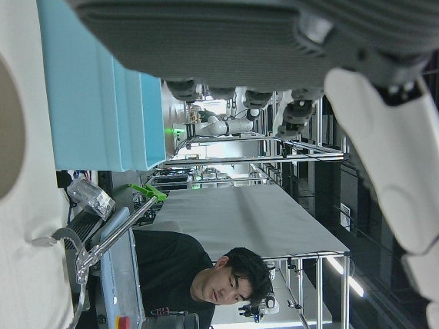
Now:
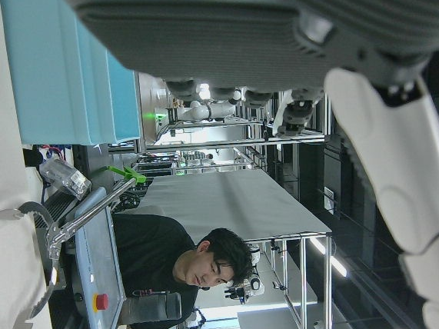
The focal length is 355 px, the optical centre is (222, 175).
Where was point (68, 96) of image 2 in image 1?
[102, 124]
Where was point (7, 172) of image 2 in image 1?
[42, 199]
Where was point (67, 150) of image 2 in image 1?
[93, 170]
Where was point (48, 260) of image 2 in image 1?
[77, 285]
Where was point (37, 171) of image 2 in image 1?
[65, 191]
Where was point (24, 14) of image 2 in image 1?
[63, 45]
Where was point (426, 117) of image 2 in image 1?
on the gripper
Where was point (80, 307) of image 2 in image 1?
out of view
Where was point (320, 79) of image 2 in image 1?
on the gripper
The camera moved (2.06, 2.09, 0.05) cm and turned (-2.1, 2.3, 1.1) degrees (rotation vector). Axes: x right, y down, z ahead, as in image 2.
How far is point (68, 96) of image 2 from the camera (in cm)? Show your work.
In image 1: (102, 124)
Lens distortion: small
With the camera's turn undone = (102, 124) rotated by (2.1, -2.3, -1.1) degrees = (84, 112)
Shift in x = 84 - 68 = 16 px
Pixels from centre = 84 - 222 = -138 px
Depth = (focal length * move right - pixels from centre * move ahead) / shift = (355 * 2.06 - (-138) * 0.05) / 16 = (731.3 - (-6.9)) / 16 = 738.2 / 16 = 46.1 cm
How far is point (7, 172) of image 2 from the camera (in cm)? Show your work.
In image 1: (42, 199)
Lens distortion: small
With the camera's turn undone = (42, 199) rotated by (2.1, -2.3, -1.1) degrees = (24, 190)
Shift in y = 190 - 172 = 18 px
Pixels from centre = 190 - 175 = 15 px
Depth = (focal length * move down - pixels from centre * move ahead) / shift = (355 * 2.09 - 15 * 0.05) / 18 = (741.95 - 0.75) / 18 = 741.2 / 18 = 41.2 cm
